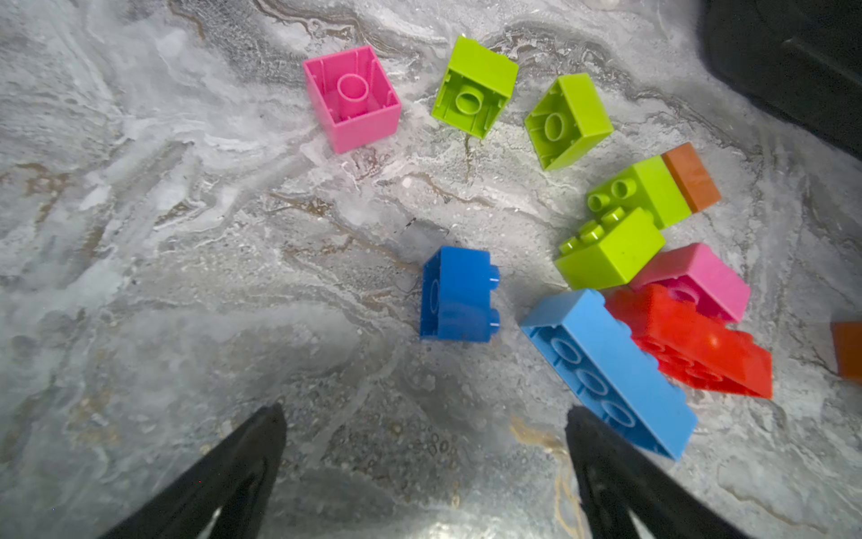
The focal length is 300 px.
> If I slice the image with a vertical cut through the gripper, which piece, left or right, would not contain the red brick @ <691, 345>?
left
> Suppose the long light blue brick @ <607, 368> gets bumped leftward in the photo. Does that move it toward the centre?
yes
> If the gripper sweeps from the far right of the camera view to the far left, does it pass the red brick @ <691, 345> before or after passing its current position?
before
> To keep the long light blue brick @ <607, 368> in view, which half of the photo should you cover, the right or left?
left
